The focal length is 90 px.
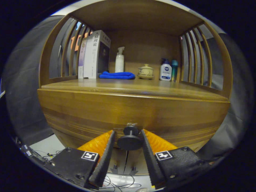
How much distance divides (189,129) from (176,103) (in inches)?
3.36

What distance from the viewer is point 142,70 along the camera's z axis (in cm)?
37.4

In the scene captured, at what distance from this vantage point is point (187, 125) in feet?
0.417

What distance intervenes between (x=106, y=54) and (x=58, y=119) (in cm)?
38.9

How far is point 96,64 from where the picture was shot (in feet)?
1.014

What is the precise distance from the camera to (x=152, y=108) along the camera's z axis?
124 mm

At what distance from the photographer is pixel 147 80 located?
36.0 centimetres

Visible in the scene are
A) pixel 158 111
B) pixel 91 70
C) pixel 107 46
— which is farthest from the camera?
pixel 107 46

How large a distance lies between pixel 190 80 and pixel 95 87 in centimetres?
40.9

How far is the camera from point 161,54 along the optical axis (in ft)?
1.334

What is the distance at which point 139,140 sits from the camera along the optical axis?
10.3cm

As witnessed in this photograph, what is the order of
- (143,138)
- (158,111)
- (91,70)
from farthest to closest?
1. (91,70)
2. (158,111)
3. (143,138)

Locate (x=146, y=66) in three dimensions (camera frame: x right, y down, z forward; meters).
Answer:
(0.091, -0.161, 0.384)

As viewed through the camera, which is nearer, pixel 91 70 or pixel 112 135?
pixel 112 135

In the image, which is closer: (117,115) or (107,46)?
(117,115)

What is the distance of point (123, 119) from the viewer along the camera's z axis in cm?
13.2

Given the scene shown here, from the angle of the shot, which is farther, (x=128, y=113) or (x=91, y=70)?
(x=91, y=70)

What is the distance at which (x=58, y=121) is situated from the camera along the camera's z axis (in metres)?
0.151

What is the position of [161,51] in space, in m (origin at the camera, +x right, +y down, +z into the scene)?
(0.189, -0.290, 0.401)

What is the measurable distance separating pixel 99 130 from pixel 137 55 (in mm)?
448

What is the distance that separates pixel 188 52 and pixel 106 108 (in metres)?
0.463

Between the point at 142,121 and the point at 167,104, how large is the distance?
1.96 inches

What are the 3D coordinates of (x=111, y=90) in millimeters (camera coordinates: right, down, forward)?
(-25, -10, 131)
